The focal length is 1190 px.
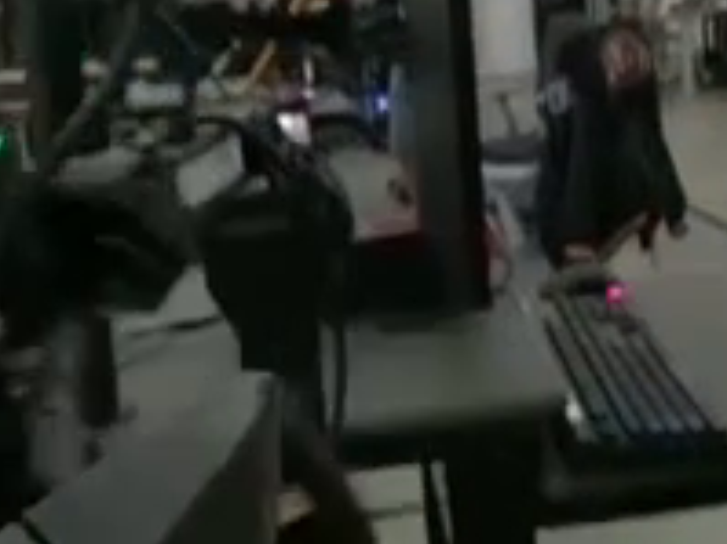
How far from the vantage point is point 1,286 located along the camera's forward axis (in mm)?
334

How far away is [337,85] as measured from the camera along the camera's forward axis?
1245mm

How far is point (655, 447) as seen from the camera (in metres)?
1.034

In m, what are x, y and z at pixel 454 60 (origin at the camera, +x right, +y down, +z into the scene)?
(0.071, -0.163, 0.902)

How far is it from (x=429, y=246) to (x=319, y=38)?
0.786 feet

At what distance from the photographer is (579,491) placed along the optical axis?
40.78 inches

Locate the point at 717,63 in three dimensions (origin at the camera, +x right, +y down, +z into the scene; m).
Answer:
(1.616, -0.947, 5.258)

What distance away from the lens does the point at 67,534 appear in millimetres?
76

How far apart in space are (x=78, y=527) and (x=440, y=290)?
1.179 meters

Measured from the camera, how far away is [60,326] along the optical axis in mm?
361

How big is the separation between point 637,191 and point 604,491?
2.539 m

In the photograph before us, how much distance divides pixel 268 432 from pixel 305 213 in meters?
0.535

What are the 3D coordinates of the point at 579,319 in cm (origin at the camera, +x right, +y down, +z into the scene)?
(24.5, 5.3, 132.7)

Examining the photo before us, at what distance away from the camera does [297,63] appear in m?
1.221

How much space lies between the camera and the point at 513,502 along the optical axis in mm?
1047

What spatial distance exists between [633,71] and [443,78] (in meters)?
2.637

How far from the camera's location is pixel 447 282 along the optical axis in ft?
4.018
